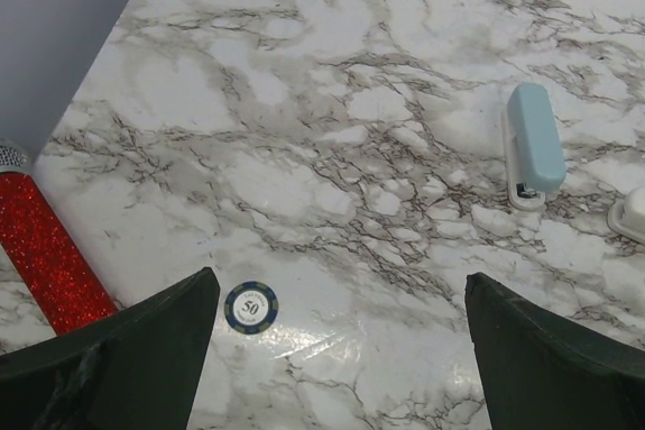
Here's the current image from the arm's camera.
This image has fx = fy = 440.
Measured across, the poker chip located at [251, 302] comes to 3.9cm.
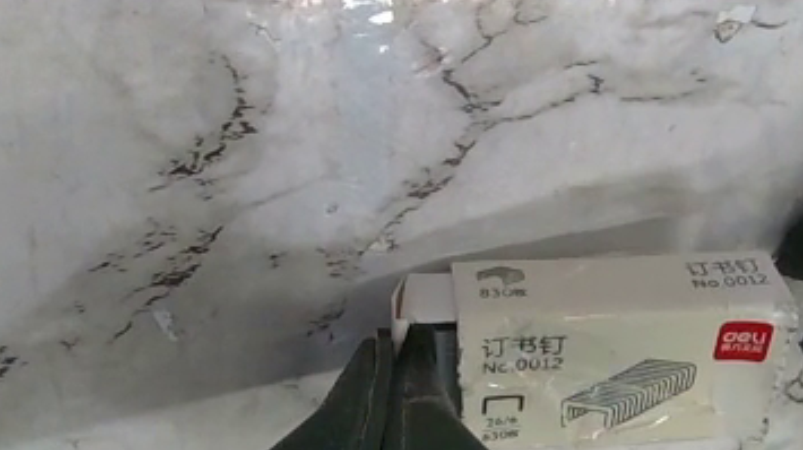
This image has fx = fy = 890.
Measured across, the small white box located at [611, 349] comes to 3.2cm.
